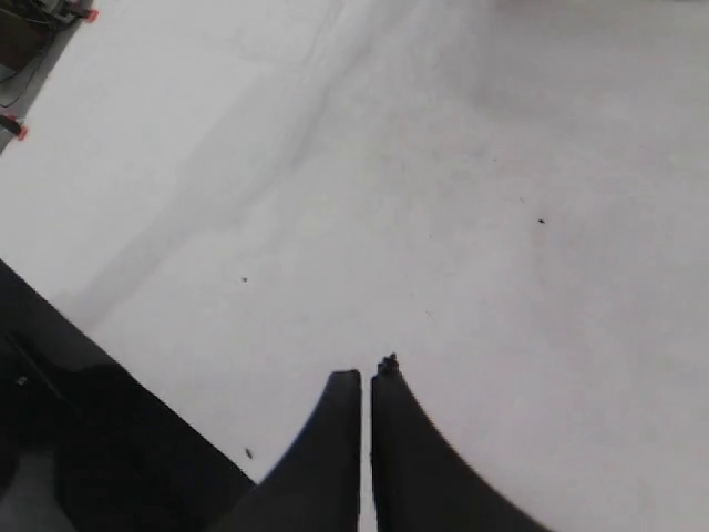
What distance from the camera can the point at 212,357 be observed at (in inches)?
17.60

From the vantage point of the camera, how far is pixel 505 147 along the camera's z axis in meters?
0.389

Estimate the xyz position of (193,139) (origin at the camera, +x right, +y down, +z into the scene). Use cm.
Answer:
(-16.4, -10.2, 53.9)

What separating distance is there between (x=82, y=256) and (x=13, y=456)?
0.631ft

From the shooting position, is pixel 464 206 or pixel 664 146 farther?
pixel 464 206

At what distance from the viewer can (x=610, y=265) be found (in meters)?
0.336

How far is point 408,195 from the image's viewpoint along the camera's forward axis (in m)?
0.412

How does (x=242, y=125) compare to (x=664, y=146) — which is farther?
(x=242, y=125)

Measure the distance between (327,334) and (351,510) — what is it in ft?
1.110

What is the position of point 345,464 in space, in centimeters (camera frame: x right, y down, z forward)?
(-0.2, 3.3, 8.0)

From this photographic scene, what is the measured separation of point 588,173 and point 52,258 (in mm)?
525

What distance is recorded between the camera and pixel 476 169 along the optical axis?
0.393 metres

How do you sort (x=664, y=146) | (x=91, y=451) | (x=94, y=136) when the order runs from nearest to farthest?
(x=664, y=146) < (x=91, y=451) < (x=94, y=136)

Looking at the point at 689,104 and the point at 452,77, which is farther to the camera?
the point at 452,77

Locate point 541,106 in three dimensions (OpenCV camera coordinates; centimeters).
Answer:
(12.8, -9.5, 38.6)

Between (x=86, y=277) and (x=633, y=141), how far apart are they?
0.495 m

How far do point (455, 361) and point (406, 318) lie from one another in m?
0.046

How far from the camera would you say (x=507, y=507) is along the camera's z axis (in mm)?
71

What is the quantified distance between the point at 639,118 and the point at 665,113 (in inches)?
0.57

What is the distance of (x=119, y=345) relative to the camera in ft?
1.631

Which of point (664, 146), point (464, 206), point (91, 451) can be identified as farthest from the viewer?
point (91, 451)

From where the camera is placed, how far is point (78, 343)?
52.0 cm

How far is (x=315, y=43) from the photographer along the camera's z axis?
1.652ft
